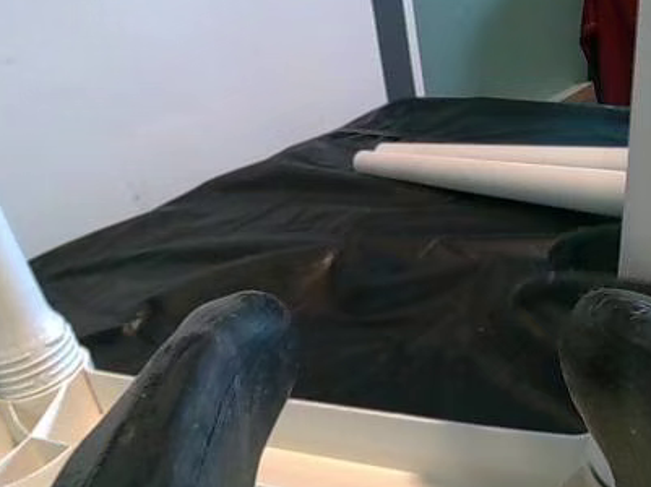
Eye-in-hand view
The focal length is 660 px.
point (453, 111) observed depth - 82.4 centimeters
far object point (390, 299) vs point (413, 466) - Point (390, 299)
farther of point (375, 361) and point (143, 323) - Point (143, 323)
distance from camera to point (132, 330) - 43.3 centimeters
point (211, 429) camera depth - 6.8 centimeters
